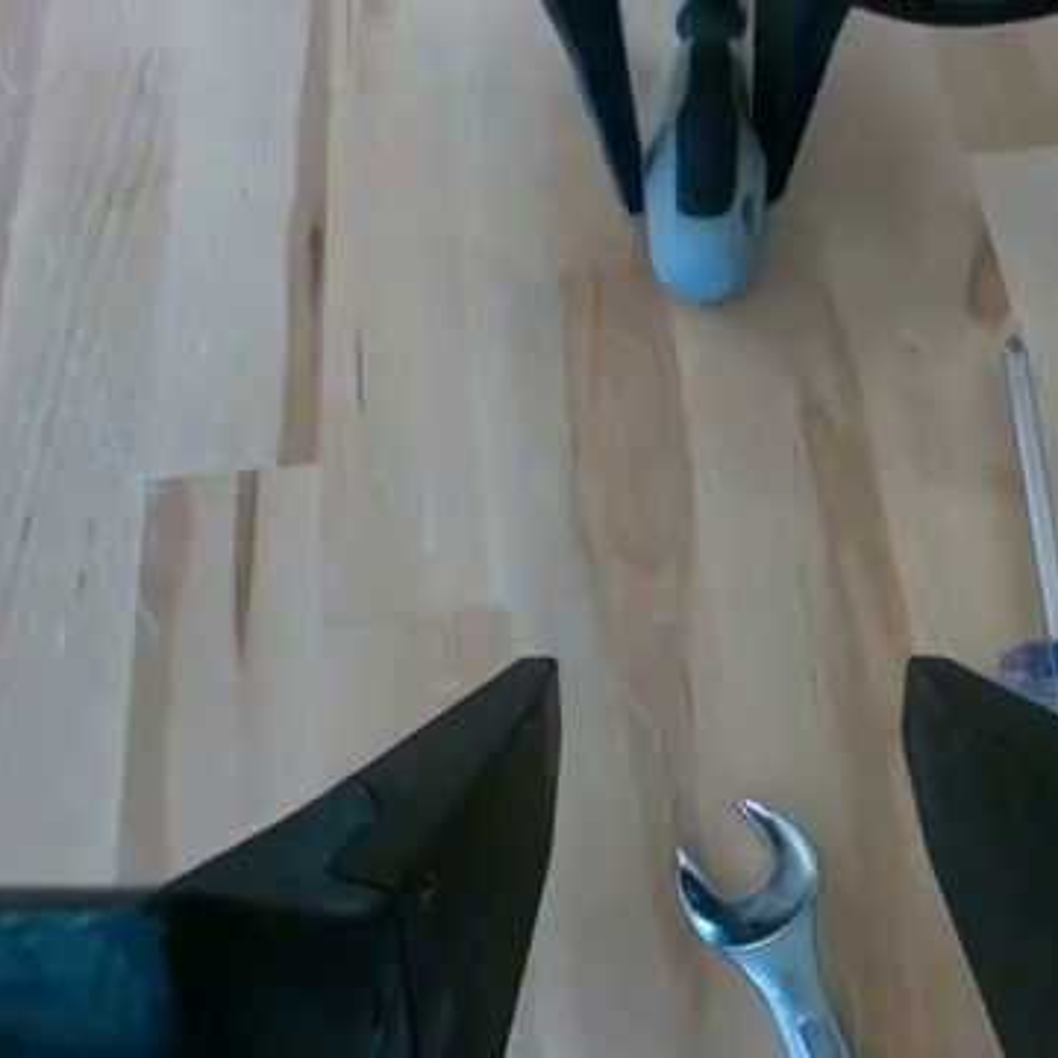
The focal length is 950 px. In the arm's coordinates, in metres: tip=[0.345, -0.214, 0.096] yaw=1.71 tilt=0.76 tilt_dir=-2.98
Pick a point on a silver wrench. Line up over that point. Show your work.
Silver wrench: pixel (762, 918)
Going straight down, the gripper lands at: (720, 817)
Error right in the image: about 0.008 m
Error up in the image: about -0.019 m
Image right, in the arm's axes = (cos(yaw), sin(yaw)) = (cos(1.71), sin(1.71)) = (-0.139, 0.990)
Image up, in the arm's axes = (-sin(yaw), cos(yaw)) = (-0.990, -0.139)
Move = error right * image right + error up * image up = 0.008 * (-0.139, 0.990) + (-0.019) * (-0.990, -0.139) = (0.018, 0.011) m
Target = tip + move = (0.345, -0.214) + (0.018, 0.011) = (0.363, -0.203) m
Distance to move = sqrt(0.018^2 + 0.011^2) = 0.021 m
Already lined up (within 0.02 m)? 0.021 >= 0.02, so no
